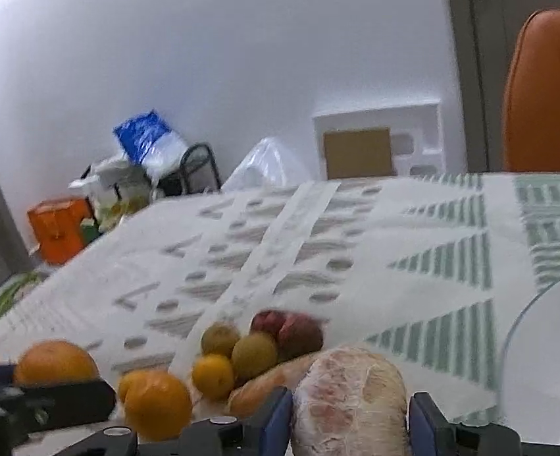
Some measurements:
Going by depth from the camera, is the spot at pixel [65, 67] the nearer one relative to the spot at pixel [424, 16]?
No.
Is the spot at pixel [127, 330] set back farther from the camera than the spot at pixel [85, 70]?
No.
Quick one: depth of the spot at pixel [275, 46]? Reply in plain English.
Somewhere near 1.74 m.
Report the depth value at the spot at pixel [399, 155]. Reply in plain English.
It's 1.71 m away.
Taking 0.2 m as the threshold, is the spot at pixel [131, 268] beyond it from the camera?
Yes.
